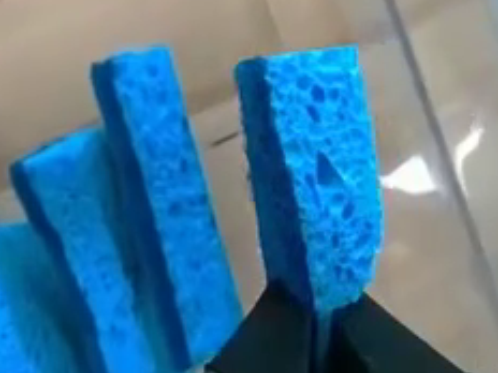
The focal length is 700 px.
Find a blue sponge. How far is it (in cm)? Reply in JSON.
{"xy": [138, 93], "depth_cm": 13.0}
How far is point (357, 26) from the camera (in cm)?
24.6
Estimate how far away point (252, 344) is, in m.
0.081
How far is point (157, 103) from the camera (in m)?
0.131
